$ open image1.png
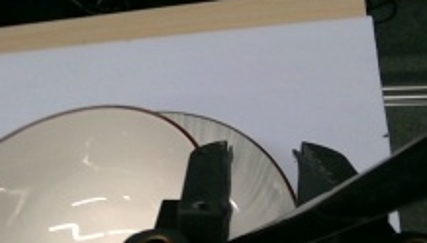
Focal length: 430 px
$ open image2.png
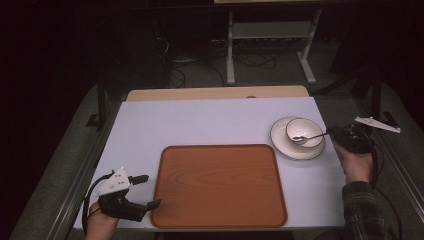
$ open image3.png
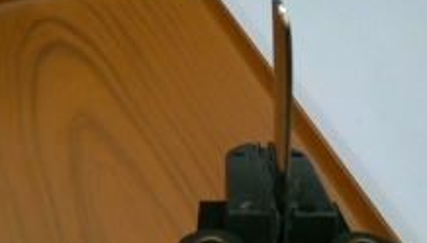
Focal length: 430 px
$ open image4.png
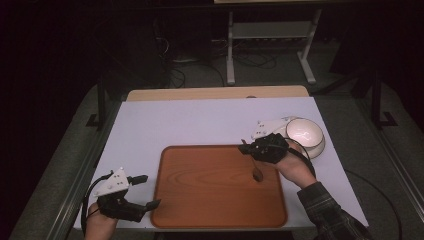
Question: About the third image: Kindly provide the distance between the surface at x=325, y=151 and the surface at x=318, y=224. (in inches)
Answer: Somewhere around 6.7 inches.

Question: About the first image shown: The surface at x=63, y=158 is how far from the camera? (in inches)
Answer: That's 7.1 inches.

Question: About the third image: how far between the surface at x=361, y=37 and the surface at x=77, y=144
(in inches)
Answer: Looks like 8.3 inches.

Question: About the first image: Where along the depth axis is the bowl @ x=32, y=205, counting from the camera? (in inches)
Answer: Roughly 7.0 inches from the viewpoint.

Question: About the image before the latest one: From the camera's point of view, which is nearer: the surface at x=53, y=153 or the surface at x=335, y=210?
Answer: Pretty sure it's the surface at x=335, y=210.

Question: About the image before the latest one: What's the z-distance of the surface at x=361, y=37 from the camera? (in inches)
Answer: It's about 12.3 inches away.

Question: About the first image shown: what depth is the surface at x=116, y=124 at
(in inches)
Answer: Somewhere near 6.9 inches.

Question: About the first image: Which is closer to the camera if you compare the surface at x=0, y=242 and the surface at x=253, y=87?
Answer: The nearer one is the surface at x=0, y=242.

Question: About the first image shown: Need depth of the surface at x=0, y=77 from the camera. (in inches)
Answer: I'd estimate 14.9 inches.

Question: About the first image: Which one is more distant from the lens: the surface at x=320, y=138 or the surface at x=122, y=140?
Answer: The surface at x=320, y=138, I'd say.

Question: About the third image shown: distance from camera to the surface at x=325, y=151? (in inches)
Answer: 9.5 inches from the camera.

